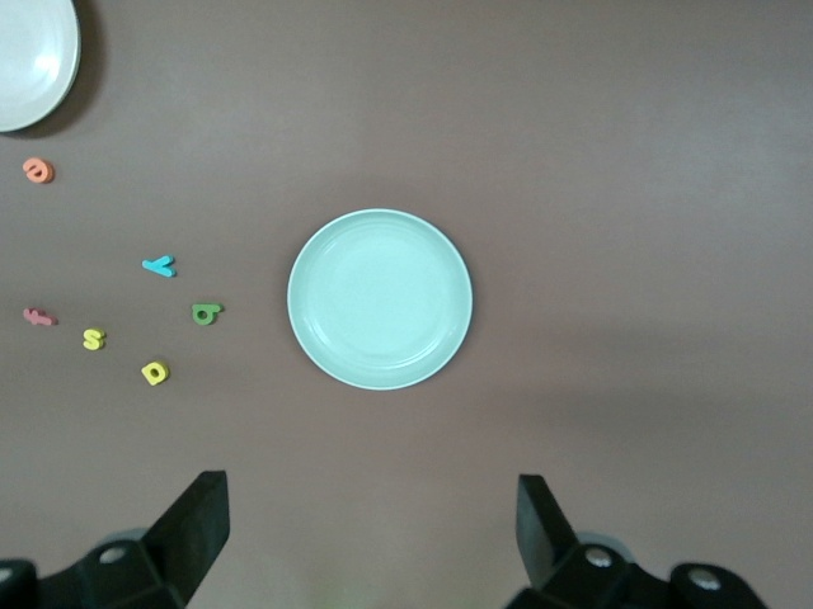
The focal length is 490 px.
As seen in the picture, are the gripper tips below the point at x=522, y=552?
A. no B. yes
A.
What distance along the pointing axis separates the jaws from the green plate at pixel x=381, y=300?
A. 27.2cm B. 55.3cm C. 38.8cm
C.
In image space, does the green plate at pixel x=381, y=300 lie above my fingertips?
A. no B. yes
B.
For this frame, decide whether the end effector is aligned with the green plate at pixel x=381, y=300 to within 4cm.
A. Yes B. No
A.
